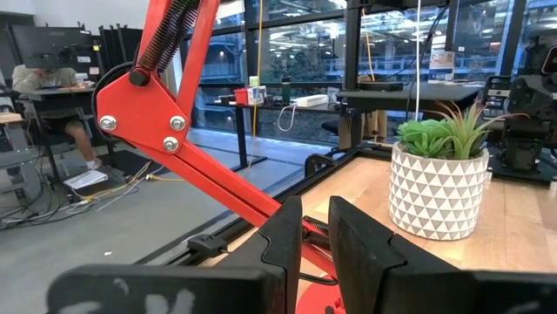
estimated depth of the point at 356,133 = 90.2 inches
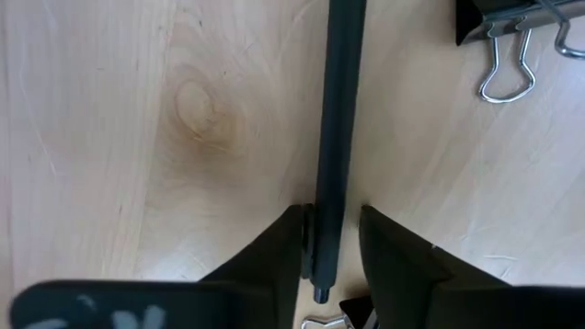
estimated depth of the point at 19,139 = 3.6 inches
